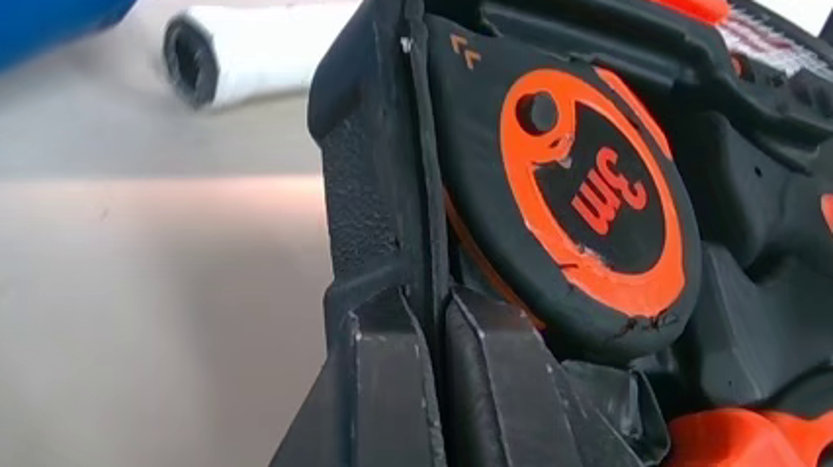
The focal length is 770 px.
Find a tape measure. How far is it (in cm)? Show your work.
Location: (569, 212)
Opposite edges: (546, 55), (594, 358)
Span in the image = √((594 - 546)² + (358 - 55)²) = 307 px
Actual span ≈ 5.1 cm
Depth = focal length × actual span / span in the image = 770 × 5.1 / 307 = 12.8 cm
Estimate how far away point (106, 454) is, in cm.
14.5
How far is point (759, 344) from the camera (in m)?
0.141
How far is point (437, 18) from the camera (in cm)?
12.2
